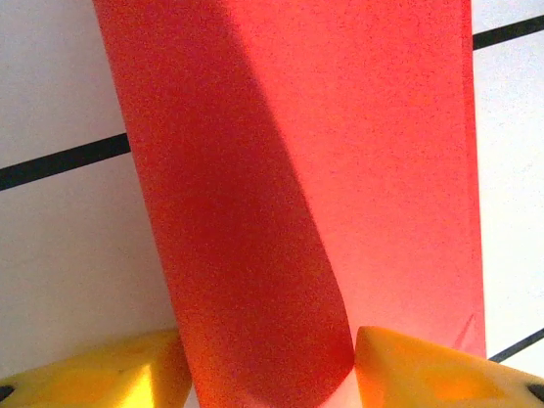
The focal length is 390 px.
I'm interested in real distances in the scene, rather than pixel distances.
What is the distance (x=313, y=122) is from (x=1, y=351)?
0.081 metres

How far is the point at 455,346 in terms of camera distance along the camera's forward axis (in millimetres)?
119

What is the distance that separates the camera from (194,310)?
8.5 centimetres

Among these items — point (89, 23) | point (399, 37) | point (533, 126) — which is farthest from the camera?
point (533, 126)

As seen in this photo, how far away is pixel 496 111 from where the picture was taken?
108 mm

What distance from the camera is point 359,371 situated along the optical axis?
0.092 m

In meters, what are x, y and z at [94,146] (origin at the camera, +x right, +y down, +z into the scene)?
(-0.035, -0.012, 0.076)

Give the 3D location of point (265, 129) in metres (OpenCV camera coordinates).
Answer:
(-0.001, -0.016, 0.083)

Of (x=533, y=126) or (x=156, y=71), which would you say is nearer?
(x=156, y=71)

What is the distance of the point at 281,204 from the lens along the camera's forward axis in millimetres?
87

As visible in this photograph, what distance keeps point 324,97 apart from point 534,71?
6.8 cm

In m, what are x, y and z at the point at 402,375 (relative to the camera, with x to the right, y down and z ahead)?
(0.023, 0.030, 0.069)

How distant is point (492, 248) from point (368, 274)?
0.151 feet

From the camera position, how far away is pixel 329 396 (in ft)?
0.340

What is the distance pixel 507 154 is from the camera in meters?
0.113

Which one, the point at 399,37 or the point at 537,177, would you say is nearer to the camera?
the point at 399,37

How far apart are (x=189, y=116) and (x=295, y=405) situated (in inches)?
3.05

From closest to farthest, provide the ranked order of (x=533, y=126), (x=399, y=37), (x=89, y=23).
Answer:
1. (x=89, y=23)
2. (x=399, y=37)
3. (x=533, y=126)

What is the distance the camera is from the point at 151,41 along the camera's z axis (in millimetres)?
71

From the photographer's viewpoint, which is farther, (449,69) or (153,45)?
(449,69)

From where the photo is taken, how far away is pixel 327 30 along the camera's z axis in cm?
8.4

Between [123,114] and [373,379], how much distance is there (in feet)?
0.243
